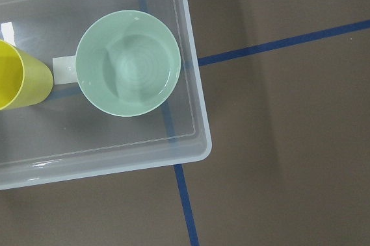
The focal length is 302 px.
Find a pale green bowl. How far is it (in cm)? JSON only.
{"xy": [128, 71], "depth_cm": 38.1}
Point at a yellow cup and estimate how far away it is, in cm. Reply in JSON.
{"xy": [3, 77], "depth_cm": 37.1}
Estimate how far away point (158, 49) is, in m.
0.380
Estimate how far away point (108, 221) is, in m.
0.371
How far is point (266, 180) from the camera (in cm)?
36.5
